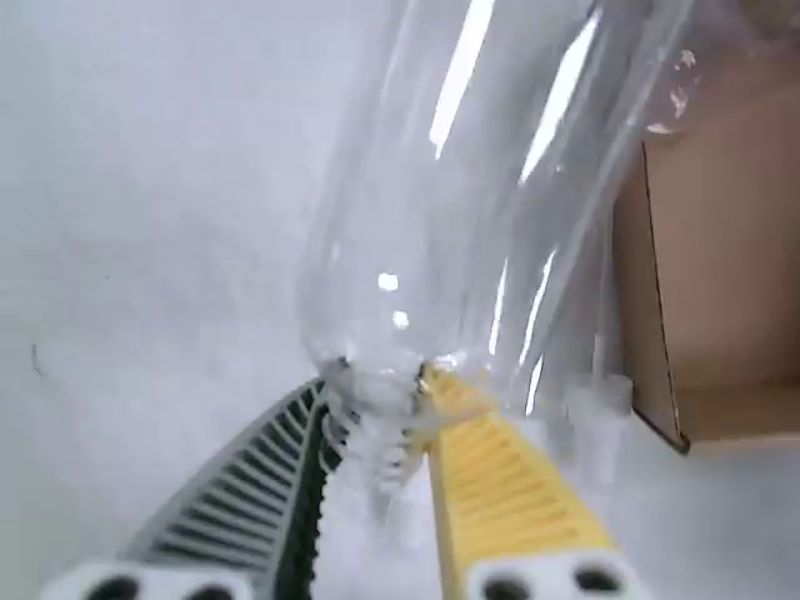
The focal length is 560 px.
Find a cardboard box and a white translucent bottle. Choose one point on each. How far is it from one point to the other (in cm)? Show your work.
Cardboard box: pixel (706, 234), depth ≈ 21.0 cm
White translucent bottle: pixel (490, 138), depth ≈ 20.2 cm
Gap in the image plane ≈ 8.8 cm
Depth gap = 21.0 − 20.2 = 0.8 cm
Distance = √(gap in the image plane² + depth gap²) = √(8.8² + 0.8²) = 8.8 cm
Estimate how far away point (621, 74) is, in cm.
20.1
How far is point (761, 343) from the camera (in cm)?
21.1
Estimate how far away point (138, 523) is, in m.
0.239
